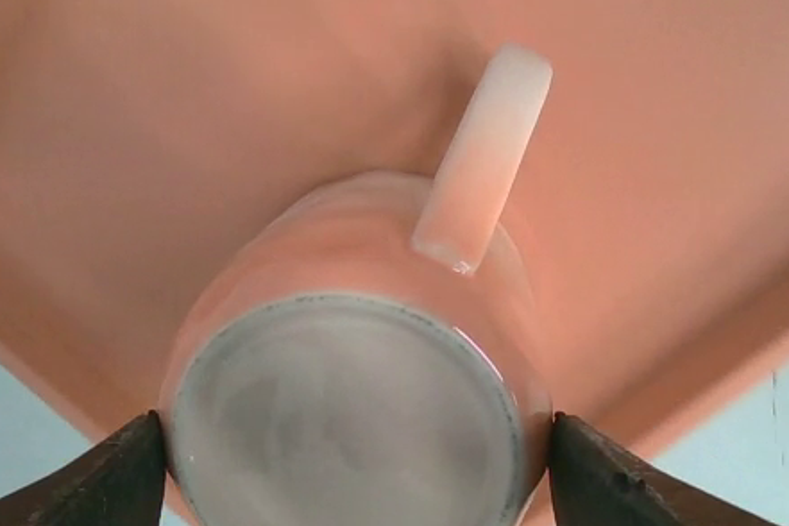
Give the lateral move that would center the gripper on the handle. Use inches. Roughly is fine. 1 inch right, approximately.
Does reaching the tray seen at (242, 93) mean moving the hand left or right? From what I can see, left.
In 3D, how far are the fingertips from the upside-down mug? Use inches. Roughly is fine. 1 inch.
Along the approach direction, how far is the tray past the fingertips? Use inches. Roughly is fine. Approx. 4 inches.
